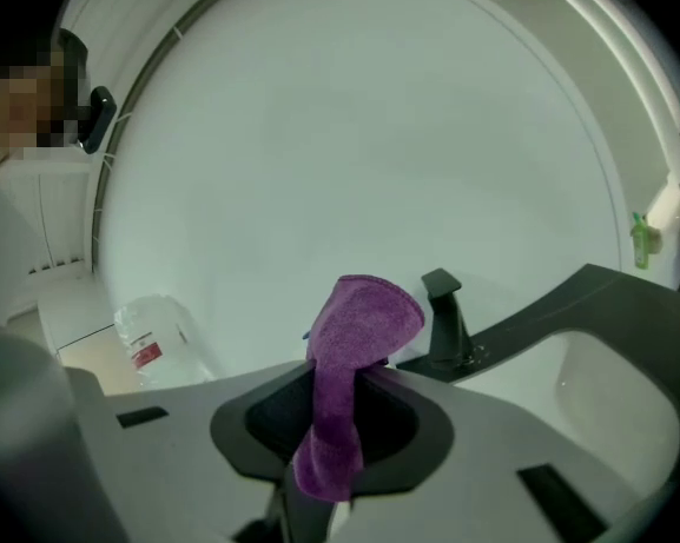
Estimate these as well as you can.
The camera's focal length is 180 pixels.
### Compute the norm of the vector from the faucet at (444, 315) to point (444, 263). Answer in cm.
12.1 centimetres

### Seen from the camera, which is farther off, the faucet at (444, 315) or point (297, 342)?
point (297, 342)

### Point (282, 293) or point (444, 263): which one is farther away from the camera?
point (282, 293)

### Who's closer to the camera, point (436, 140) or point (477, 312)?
point (436, 140)

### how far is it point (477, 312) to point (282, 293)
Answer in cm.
46.9 centimetres

